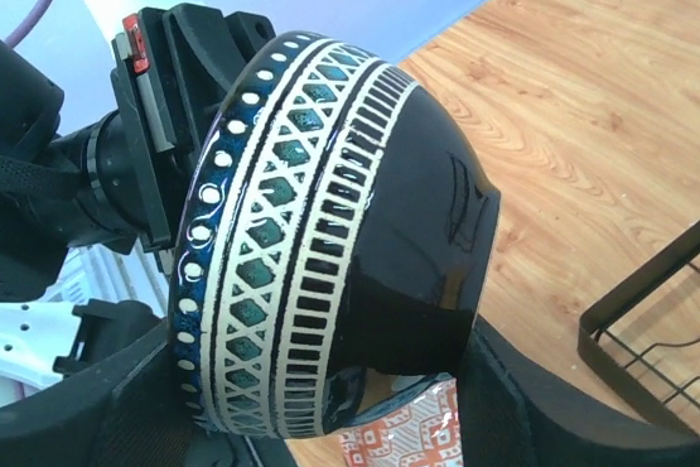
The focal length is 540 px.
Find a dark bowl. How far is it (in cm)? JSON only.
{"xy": [339, 213], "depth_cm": 10.6}
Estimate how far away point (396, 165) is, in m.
0.114
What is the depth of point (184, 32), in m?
0.192
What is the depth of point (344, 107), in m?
0.113
